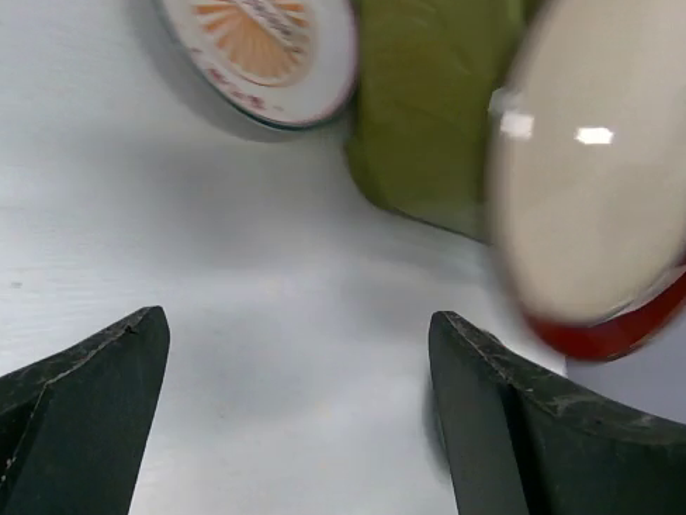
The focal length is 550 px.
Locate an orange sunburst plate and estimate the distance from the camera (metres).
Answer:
(252,17), 0.404 metres

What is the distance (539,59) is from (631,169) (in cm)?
8.1

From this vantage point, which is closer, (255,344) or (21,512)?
(21,512)

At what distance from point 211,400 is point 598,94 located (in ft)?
0.885

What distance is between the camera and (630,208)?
262mm

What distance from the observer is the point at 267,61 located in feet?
1.346

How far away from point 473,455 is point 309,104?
36.2 centimetres

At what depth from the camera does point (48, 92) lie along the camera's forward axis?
0.293m

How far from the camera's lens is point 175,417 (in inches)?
12.76

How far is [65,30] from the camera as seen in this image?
304 mm

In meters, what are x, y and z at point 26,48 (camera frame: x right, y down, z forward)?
(-0.171, -0.112, 0.287)

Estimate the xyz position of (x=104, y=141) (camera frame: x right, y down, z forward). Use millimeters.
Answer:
(-138, -67, 313)

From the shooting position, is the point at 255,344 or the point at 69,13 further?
the point at 255,344

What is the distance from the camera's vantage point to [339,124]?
46.8cm

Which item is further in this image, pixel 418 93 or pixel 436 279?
pixel 436 279

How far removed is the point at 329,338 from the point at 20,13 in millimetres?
291

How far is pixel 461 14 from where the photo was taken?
1.257ft

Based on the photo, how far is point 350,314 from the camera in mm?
451
